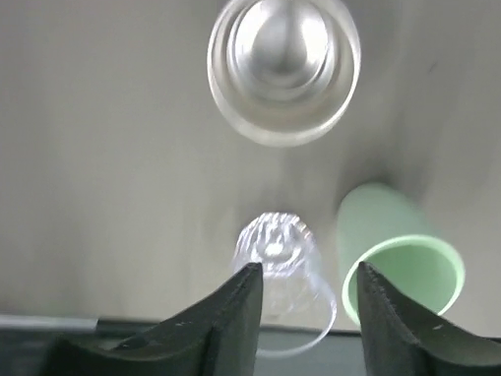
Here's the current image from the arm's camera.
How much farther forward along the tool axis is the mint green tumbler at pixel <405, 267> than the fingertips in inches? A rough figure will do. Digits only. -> 3
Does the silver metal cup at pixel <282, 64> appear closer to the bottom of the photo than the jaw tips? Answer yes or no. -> No.
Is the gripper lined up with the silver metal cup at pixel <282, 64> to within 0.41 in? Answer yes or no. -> No.
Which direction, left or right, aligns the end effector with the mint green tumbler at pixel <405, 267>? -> right
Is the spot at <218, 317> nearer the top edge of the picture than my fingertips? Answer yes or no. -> No.
